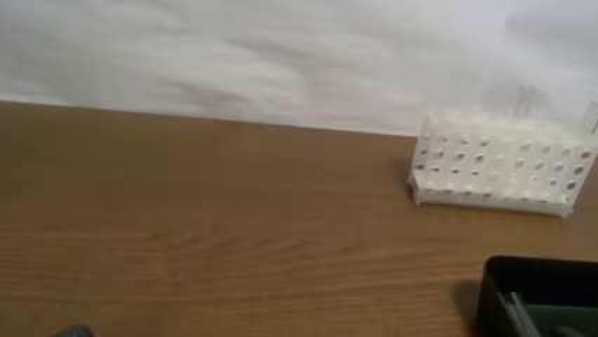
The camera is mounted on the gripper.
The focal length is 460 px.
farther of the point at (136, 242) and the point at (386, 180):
point at (386, 180)
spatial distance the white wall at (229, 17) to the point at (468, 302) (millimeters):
432
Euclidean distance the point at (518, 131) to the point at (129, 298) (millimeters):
398
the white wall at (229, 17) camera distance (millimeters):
579
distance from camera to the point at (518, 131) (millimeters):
463
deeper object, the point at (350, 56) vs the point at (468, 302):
point at (350, 56)
